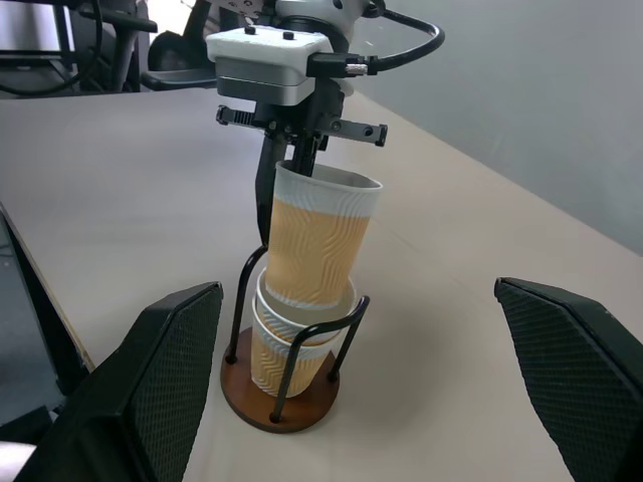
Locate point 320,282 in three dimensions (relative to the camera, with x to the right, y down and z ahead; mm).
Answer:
(3, 25, 249)

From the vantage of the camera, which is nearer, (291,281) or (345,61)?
(345,61)

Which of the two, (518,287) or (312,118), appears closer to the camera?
(518,287)

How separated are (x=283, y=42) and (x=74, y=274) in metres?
0.320

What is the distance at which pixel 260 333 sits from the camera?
0.274 m

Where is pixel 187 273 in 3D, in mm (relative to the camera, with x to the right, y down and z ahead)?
(-133, 32, 408)

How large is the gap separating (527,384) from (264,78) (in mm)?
162

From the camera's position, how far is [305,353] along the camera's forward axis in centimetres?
26.9

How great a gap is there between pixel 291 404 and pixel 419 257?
0.266 meters

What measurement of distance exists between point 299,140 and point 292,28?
64mm

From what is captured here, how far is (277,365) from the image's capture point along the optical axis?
28.0cm

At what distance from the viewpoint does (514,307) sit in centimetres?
9.5

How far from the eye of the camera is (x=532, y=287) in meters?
0.091

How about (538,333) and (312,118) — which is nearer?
(538,333)

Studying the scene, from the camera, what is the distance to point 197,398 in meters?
0.083

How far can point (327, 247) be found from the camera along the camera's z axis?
0.236 metres

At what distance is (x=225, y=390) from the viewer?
1.038 ft

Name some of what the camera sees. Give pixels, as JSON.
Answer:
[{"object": "wire cup holder", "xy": [284, 384]}]
